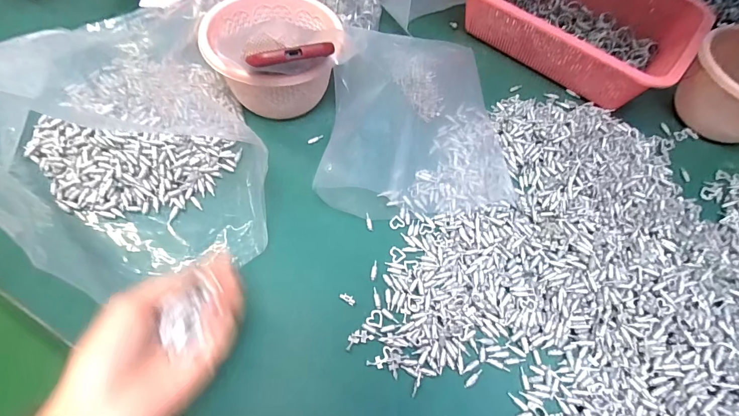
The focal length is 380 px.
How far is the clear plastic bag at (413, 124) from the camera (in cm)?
45.8
